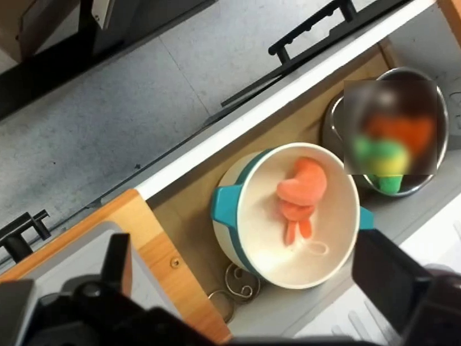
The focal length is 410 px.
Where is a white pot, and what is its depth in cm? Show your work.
Location: (263, 225)
Edges: (215, 235), (358, 201)
Size in the image = √((358 − 215)² + (235 − 201)²) = 147 px
Real size ≈ 13.8 cm
Distance = focal length × real size / size in the image = 410 × 13.8 / 147 = 38.5 cm
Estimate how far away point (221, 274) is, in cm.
39.3
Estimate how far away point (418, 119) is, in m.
0.399
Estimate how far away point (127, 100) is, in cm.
85.4
